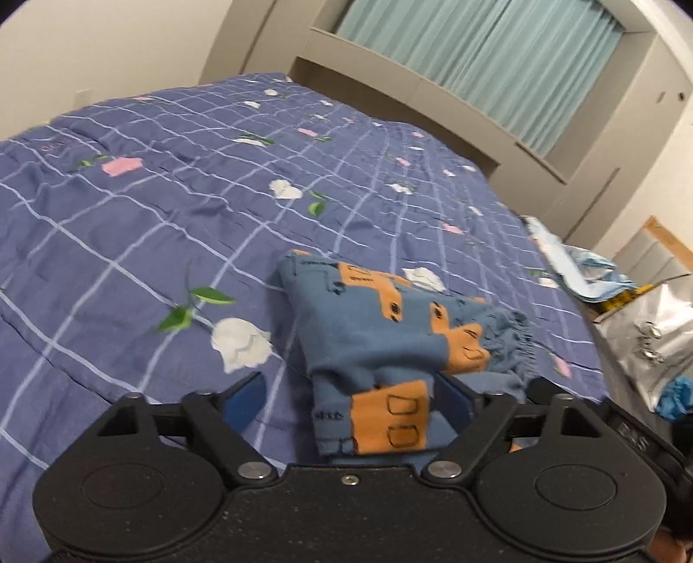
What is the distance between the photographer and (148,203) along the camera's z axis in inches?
9.24

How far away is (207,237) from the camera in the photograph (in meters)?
0.248

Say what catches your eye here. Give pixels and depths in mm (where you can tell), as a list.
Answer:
- silver bag (650, 334)
- teal curtain (490, 56): 1615 mm
- purple floral bedspread (173, 208): 248 mm
- pants (381, 342)

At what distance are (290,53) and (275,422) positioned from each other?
194.5cm

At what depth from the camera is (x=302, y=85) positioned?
5.515ft

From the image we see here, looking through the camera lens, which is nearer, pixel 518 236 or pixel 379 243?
pixel 379 243

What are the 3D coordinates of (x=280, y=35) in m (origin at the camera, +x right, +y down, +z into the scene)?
(-0.397, -1.487, 1.351)

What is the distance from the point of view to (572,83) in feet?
5.156

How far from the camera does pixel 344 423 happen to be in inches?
6.10

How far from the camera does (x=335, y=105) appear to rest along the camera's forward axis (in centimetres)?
108.8

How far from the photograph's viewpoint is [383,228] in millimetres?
420

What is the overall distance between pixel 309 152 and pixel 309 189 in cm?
16.1

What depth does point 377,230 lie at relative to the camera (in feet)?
1.328

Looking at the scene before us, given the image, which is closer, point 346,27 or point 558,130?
point 346,27

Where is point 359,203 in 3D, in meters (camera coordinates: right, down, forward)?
(0.011, -0.132, 0.441)

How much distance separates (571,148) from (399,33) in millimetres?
1429

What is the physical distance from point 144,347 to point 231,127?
1.429 feet
